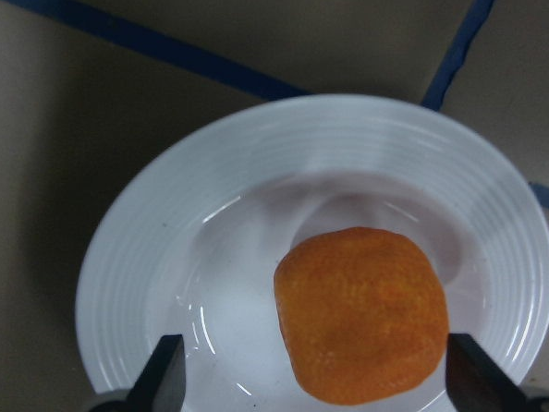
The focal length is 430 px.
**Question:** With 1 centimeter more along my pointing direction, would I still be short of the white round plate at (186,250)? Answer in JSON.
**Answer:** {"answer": true}

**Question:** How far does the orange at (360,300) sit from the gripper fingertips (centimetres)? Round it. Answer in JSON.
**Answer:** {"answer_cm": 4}

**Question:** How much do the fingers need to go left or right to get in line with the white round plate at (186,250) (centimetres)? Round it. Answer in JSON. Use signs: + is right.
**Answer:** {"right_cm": -5}

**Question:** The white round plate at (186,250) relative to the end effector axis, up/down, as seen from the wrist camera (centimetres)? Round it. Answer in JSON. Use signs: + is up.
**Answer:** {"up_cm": 3}

